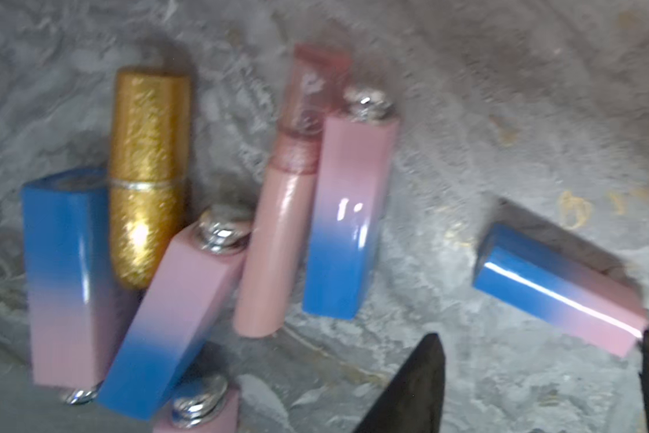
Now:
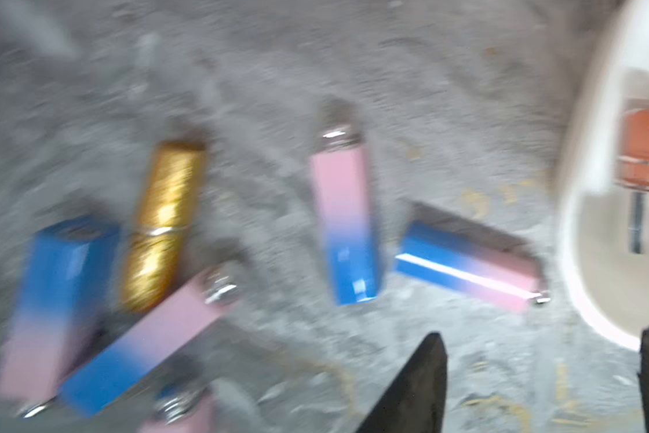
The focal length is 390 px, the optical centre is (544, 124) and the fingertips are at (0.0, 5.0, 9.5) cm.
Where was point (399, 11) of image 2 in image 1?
out of view
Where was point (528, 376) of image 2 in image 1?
[604, 418]
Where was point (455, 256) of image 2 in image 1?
[543, 272]
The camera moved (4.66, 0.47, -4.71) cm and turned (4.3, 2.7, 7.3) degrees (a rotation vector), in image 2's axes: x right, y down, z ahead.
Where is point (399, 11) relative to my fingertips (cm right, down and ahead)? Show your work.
In image 1: out of view, so can't triangulate
Estimated depth ~ 18.9 cm
Right of the camera ~ -7.0 cm
Down from the camera ~ -5.1 cm
From the fingertips = (right, down, depth) - fingertips = (-7.0, -5.1, 18.9) - (0.0, 5.0, 9.5) = (-7.0, -10.1, 9.4) cm
Between the fingers? no
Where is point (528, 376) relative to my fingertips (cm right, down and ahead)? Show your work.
In image 1: (604, 418)
Lens distortion: small
Without the rotation = (604, 418) rotated by (-4.3, -2.7, -7.3) degrees = (629, 454)
Shift in x = 629 - 528 = 101 px
Pixels from centre = 629 - 544 = 85 px
Depth = (focal length * move right - pixels from centre * move ahead) / shift = (390 * 4.66 - 85 * (-4.71)) / 101 = (1817.4 - (-400.35)) / 101 = 2217.75 / 101 = 22.0 cm
Right of the camera ~ -0.9 cm
Down from the camera ~ 13.3 cm
From the fingertips = (right, down, depth) - fingertips = (-0.9, 13.3, 22.0) - (0.0, 5.0, 9.5) = (-0.9, 8.3, 12.5) cm
Between the fingers? no
